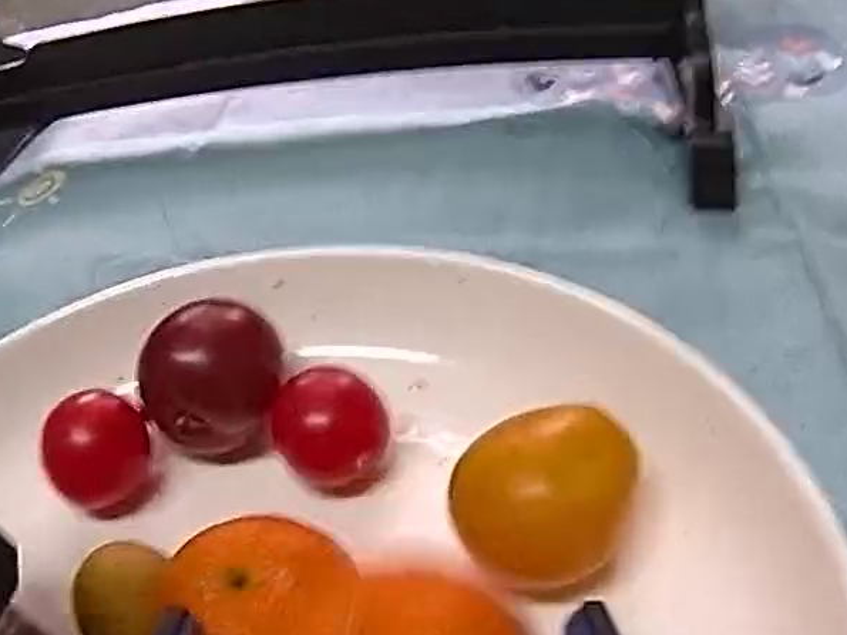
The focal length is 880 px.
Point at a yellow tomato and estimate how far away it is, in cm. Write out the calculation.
Pixel: (540, 493)
Endpoints: (453, 467), (627, 523)
Apparent size = √((627 − 453)² + (523 − 467)²) = 183 px
True size ≈ 3.8 cm
Distance from the camera = focal length × true size ÷ apparent size = 880 × 3.8 ÷ 183 = 18.3 cm
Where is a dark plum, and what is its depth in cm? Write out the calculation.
Pixel: (212, 376)
Endpoints: (189, 456), (227, 298)
Apparent size = √((227 − 189)² + (456 − 298)²) = 163 px
True size ≈ 4.1 cm
Distance from the camera = focal length × true size ÷ apparent size = 880 × 4.1 ÷ 163 = 22.1 cm
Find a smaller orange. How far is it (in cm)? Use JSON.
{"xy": [255, 565], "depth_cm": 16.2}
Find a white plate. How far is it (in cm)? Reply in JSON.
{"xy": [772, 471], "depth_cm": 16.8}
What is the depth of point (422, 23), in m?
0.335
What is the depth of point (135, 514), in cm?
22.3
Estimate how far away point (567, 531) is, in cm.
17.1
